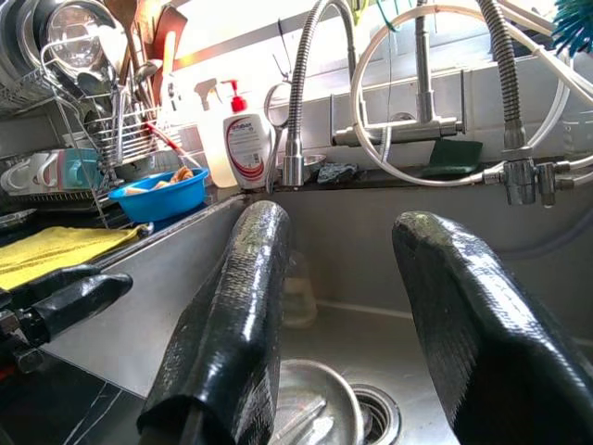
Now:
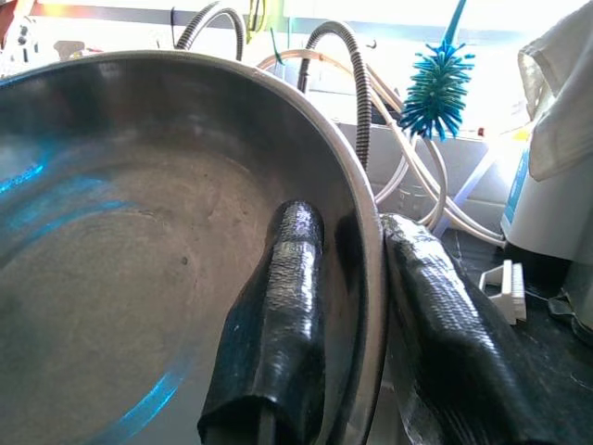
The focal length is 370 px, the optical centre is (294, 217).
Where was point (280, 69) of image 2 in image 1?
[392, 37]
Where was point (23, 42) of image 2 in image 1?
[172, 95]
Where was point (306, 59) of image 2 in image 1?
[420, 17]
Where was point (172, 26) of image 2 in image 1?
[282, 35]
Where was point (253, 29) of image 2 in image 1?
[358, 8]
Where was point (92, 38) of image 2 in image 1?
[220, 72]
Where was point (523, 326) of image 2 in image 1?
out of view
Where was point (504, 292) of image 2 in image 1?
out of view
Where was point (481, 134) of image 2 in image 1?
out of view
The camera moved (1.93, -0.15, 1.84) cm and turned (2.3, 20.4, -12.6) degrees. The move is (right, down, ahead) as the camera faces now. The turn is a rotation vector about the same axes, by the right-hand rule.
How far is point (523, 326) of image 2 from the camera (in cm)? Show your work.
Match in image 1: out of view, so can't triangulate
Estimated depth ≈ 28.9 cm
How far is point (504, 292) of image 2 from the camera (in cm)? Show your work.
Match in image 1: out of view, so can't triangulate
Estimated depth ≈ 29.0 cm
